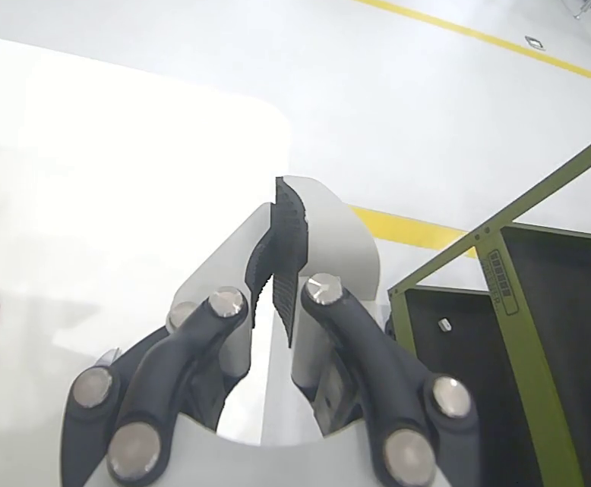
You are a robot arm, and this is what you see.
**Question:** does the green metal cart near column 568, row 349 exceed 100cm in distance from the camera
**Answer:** No.

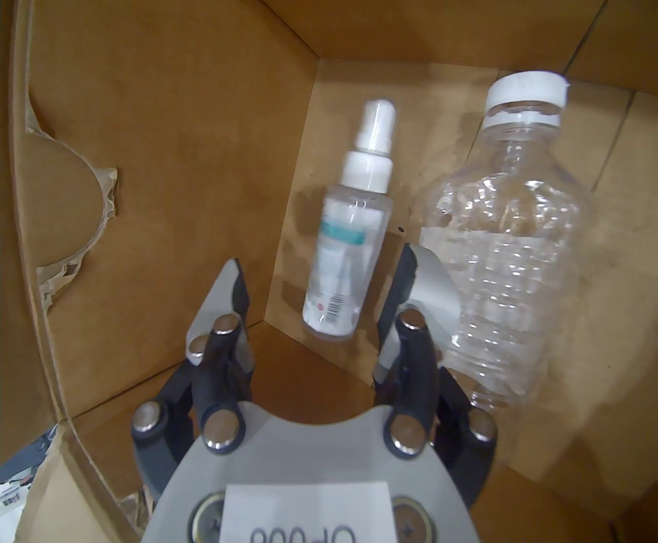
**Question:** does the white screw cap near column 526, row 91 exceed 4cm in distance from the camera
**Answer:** Yes.

